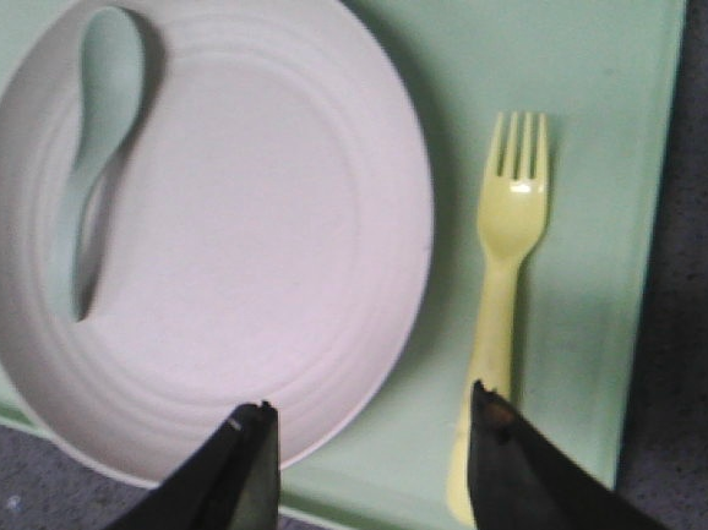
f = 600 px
Before grasping the grey-green spoon, what lateral and vertical alignment move is needed? Measure in inches. Answer in JSON. Use signs: + is left and up.
Answer:
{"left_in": 4.7, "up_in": 2.8}
